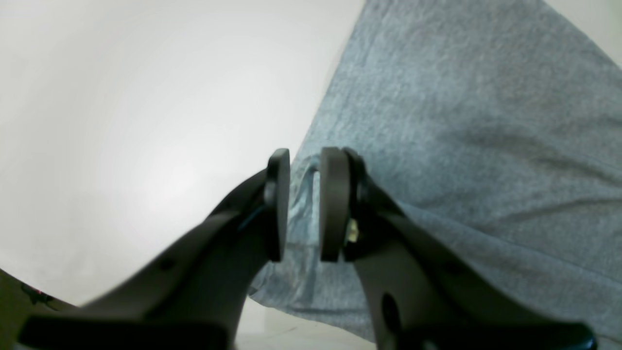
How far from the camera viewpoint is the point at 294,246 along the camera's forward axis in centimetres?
21.3

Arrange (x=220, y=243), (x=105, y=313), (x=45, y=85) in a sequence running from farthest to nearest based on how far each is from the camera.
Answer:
(x=45, y=85), (x=220, y=243), (x=105, y=313)

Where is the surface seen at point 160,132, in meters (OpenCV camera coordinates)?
(-0.127, -0.037, 0.215)

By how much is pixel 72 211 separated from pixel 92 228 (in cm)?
2.2

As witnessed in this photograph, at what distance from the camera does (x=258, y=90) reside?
8.49 inches

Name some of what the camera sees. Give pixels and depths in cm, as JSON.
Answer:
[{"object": "T-shirt", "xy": [466, 127], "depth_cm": 21.7}, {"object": "white tabletop", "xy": [146, 121], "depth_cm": 21.5}]

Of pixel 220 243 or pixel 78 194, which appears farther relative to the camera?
pixel 78 194

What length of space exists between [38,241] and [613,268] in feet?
1.591

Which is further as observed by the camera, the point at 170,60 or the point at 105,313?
the point at 170,60

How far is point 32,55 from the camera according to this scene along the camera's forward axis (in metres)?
0.215

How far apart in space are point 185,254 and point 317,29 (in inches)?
8.24

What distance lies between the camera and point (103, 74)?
21.5 cm

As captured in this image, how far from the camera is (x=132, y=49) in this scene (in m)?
0.215

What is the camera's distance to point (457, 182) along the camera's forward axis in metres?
0.218

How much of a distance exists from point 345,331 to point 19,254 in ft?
0.916

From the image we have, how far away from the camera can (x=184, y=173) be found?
0.216 meters

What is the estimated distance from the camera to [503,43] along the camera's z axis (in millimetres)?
216

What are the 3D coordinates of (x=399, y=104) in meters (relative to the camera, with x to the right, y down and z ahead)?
(0.068, -0.060, 0.216)
